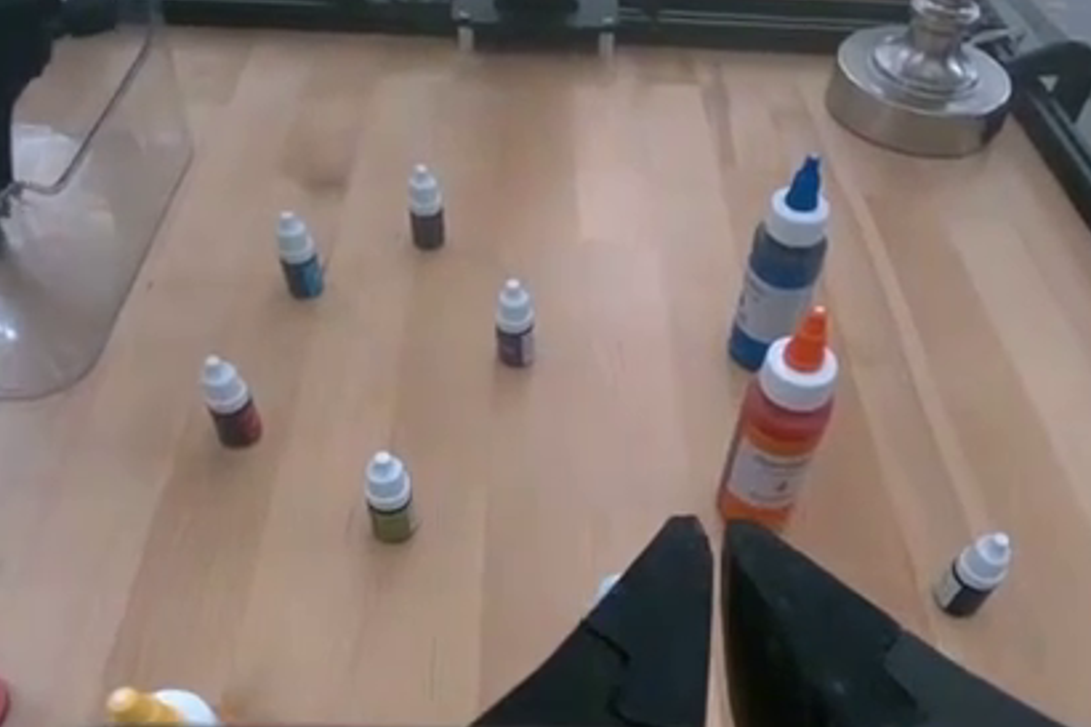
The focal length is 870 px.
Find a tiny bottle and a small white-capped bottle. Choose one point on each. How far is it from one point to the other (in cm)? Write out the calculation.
Tiny bottle: pixel (977, 571), depth ≈ 34.8 cm
Small white-capped bottle: pixel (514, 318), depth ≈ 42.4 cm
Difference in the image plane ≈ 22.5 cm
Depth difference = 42.4 - 34.8 = 7.6 cm
Total distance = √(difference in the image plane² + depth difference²) = √(22.5² + 7.6²) = 23.7 cm
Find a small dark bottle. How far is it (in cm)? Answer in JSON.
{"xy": [421, 185], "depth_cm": 47.9}
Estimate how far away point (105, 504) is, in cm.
37.3
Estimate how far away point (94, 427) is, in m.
0.399
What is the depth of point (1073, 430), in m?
0.444
